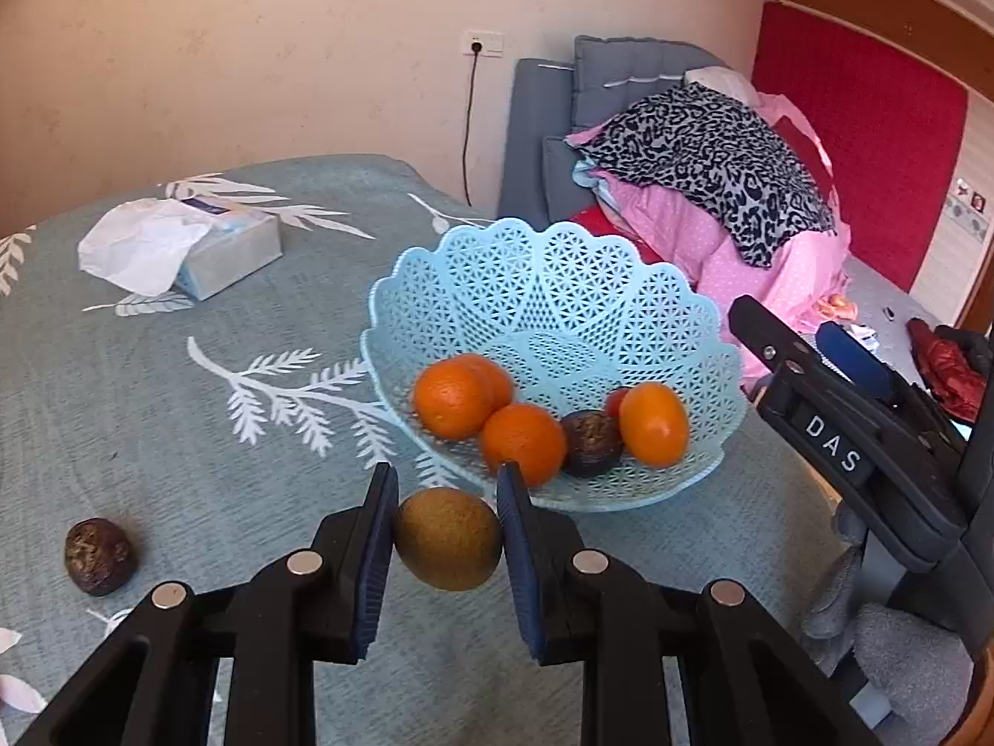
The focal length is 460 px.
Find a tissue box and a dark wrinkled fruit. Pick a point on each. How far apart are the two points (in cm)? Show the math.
Tissue box: pixel (243, 242), depth ~ 33.7 cm
Dark wrinkled fruit: pixel (593, 433), depth ~ 22.4 cm
Gap in the image plane ~ 27.4 cm
Depth gap = 33.7 - 22.4 = 11.3 cm
Distance = sqrt(gap in the image plane**2 + depth gap**2) = sqrt(27.4**2 + 11.3**2) = 29.6 cm
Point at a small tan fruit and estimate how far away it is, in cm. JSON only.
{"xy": [445, 534], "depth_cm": 10.1}
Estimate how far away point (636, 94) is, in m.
1.44
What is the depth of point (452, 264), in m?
0.31
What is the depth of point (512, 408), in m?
0.21
